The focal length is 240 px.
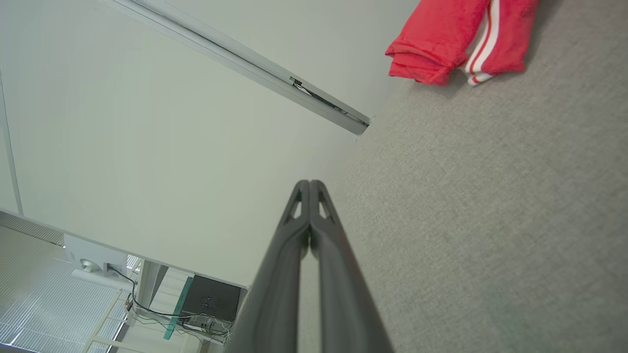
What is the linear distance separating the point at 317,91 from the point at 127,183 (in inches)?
29.66

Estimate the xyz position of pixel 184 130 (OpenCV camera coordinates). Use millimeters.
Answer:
(-396, -134, 740)

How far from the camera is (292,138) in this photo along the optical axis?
75.5 cm

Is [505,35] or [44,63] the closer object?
[505,35]

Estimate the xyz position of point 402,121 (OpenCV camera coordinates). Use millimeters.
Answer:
(118, -69, 318)

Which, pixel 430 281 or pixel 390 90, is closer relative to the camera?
pixel 430 281

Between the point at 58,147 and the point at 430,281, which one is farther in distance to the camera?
the point at 58,147

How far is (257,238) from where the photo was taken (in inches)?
40.57

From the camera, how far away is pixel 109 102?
0.689 m

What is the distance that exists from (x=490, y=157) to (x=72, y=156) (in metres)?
1.129

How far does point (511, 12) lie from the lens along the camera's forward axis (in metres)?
0.181

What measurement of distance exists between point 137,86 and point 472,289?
2.774 feet

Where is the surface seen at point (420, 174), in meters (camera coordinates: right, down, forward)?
(0.107, 0.001, 0.238)

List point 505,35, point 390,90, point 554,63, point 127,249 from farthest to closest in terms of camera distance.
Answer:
point 127,249
point 390,90
point 505,35
point 554,63

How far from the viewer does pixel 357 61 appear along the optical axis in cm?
62.7

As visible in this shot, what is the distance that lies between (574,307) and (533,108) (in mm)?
129

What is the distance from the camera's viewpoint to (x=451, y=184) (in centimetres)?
20.1

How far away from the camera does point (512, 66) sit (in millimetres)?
183

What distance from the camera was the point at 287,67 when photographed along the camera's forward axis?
63.7cm

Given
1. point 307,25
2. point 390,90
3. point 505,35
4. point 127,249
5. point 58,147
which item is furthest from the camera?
point 127,249

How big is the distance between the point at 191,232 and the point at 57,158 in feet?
1.703

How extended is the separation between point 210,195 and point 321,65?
60.2 cm

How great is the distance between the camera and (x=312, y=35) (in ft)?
1.945
